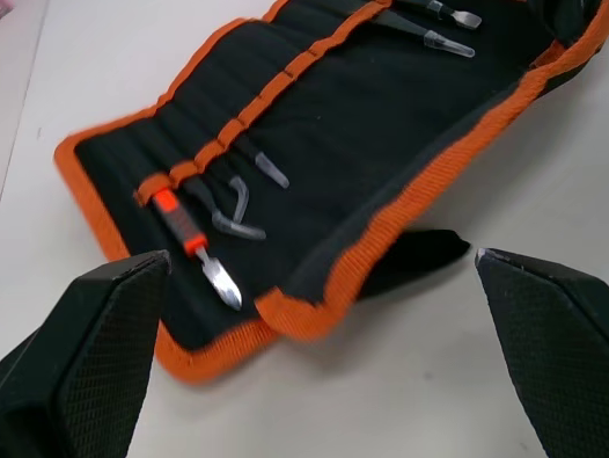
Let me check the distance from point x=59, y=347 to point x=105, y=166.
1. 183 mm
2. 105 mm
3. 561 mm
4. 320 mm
1
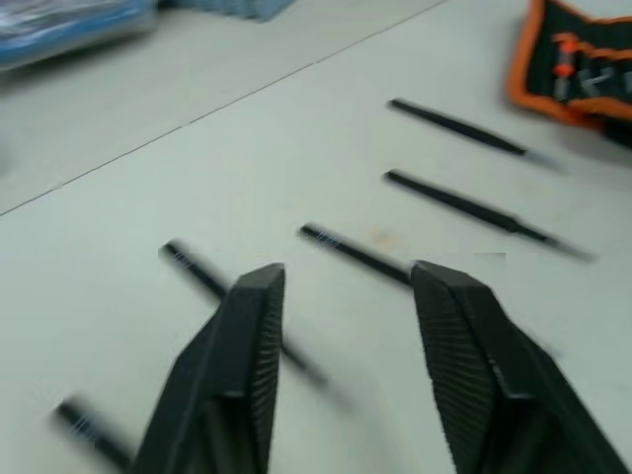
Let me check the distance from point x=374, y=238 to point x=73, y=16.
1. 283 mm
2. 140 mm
1
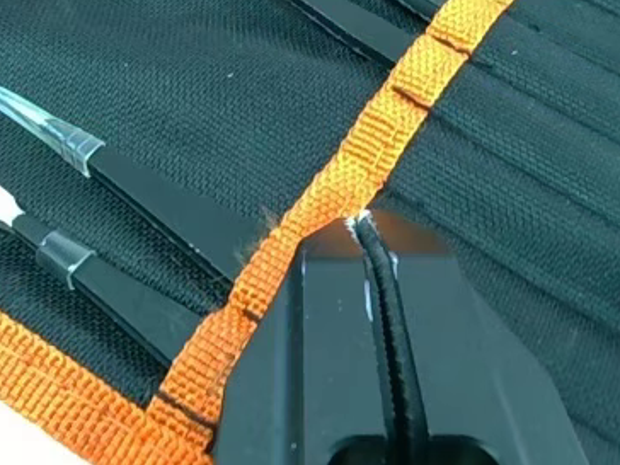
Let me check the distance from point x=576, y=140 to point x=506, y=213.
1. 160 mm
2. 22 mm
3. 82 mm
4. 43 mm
2
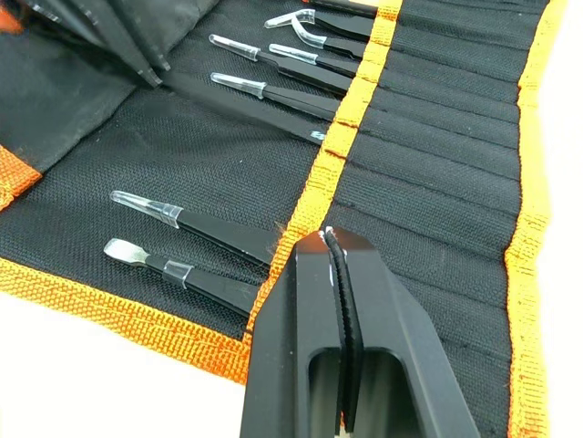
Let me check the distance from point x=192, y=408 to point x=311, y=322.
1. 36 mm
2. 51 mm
2
